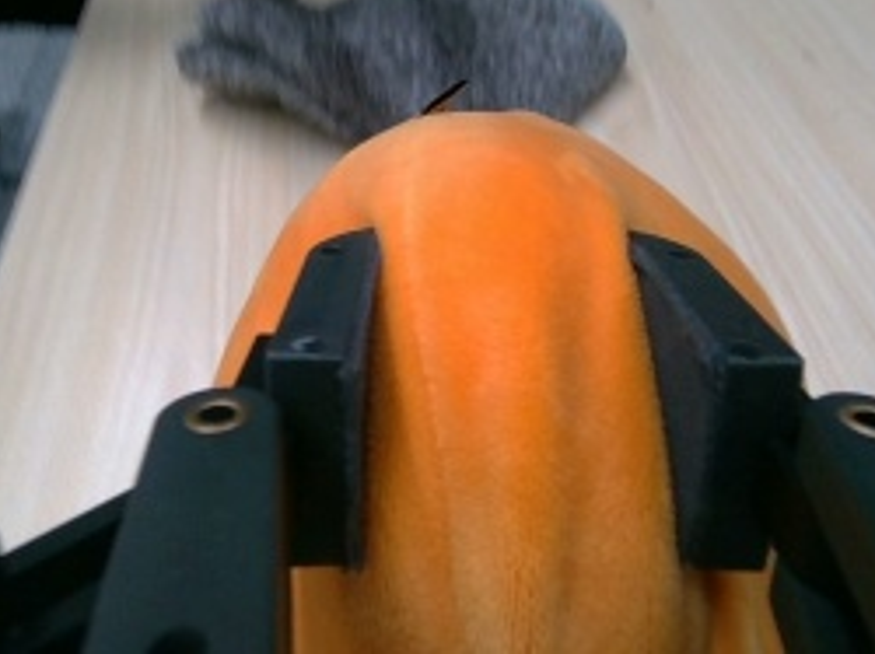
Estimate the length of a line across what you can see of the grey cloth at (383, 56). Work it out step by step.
True size: about 18.0 cm
Opposite edges: (188, 76), (619, 33)
Size in the image = sqrt((619 - 188)^2 + (76 - 33)^2) = 433 px
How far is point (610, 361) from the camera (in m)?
0.088
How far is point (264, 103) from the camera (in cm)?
33.6
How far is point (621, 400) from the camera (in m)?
0.086
